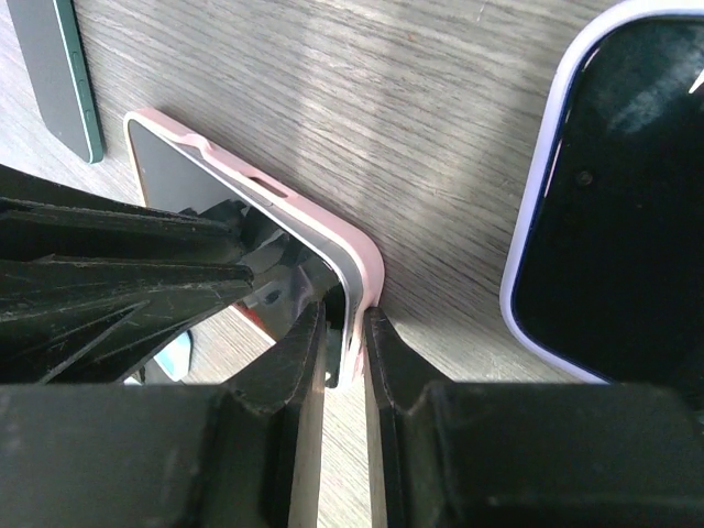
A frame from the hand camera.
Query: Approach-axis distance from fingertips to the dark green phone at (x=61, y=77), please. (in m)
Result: 0.150 m
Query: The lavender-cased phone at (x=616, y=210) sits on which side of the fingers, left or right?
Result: right
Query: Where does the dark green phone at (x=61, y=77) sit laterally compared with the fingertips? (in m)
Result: left by 0.162 m
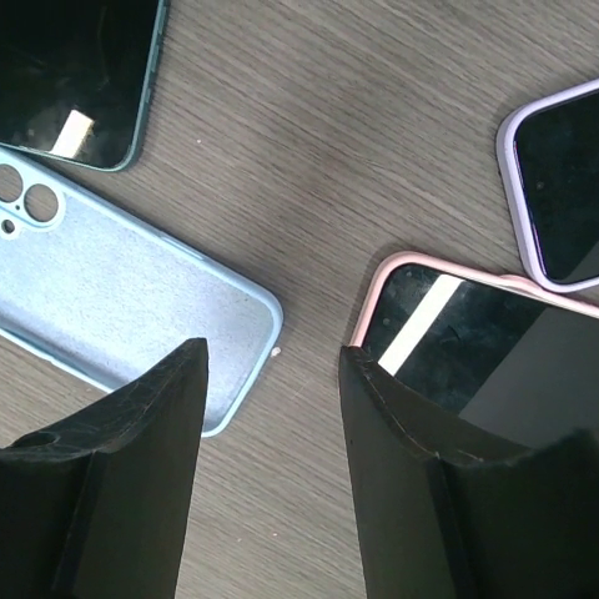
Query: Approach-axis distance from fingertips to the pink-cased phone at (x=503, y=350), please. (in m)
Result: 0.030 m
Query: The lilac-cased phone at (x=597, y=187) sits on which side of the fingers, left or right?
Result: right
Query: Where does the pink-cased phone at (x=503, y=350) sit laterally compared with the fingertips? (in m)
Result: right by 0.094 m
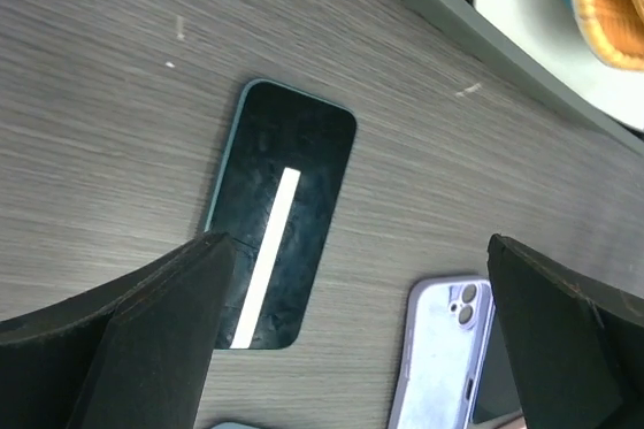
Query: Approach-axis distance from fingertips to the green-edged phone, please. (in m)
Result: 0.060 m
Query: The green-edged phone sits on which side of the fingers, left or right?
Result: left
